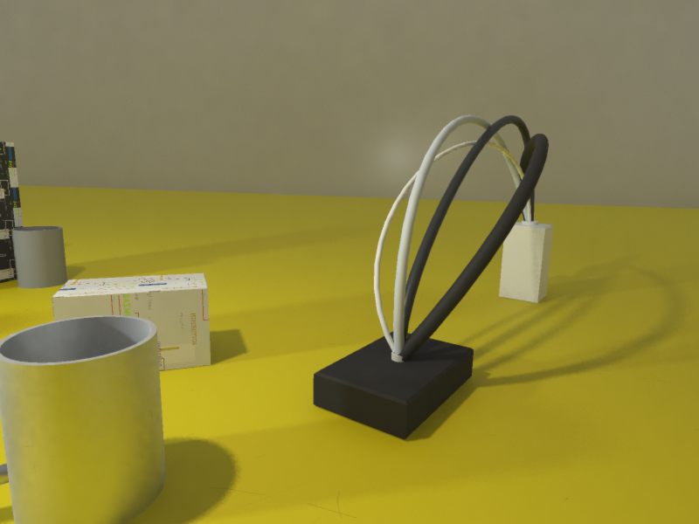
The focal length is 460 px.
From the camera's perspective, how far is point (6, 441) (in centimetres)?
22.6

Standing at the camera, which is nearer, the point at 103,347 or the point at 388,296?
the point at 103,347

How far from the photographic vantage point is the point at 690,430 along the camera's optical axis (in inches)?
13.48

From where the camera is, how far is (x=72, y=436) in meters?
0.22

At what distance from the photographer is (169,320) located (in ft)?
1.37

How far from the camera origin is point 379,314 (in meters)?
0.39

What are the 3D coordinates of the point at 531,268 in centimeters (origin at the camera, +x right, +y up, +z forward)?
(26.4, -1.0, 67.2)

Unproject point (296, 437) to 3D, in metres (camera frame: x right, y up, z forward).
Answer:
(-0.037, -0.122, 0.322)

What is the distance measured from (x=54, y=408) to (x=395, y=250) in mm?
947

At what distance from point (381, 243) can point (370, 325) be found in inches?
7.00

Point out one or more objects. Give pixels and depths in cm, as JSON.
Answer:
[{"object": "mug", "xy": [39, 256], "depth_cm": 69.4}]

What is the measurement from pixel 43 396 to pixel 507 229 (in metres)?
0.33

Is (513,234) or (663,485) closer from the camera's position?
(663,485)

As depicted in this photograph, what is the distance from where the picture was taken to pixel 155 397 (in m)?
0.26

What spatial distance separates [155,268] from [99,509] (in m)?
0.68

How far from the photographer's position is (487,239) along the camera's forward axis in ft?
1.24

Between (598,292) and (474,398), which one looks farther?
(598,292)

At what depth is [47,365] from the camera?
8.31 inches
